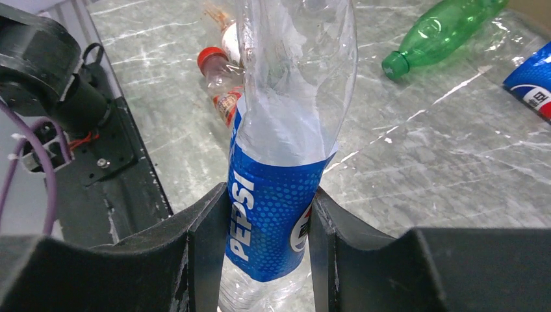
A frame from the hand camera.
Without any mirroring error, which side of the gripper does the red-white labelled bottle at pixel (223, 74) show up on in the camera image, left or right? left
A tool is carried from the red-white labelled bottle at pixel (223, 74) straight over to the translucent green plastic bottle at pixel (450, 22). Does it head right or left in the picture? right
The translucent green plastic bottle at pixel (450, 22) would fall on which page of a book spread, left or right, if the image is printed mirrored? left
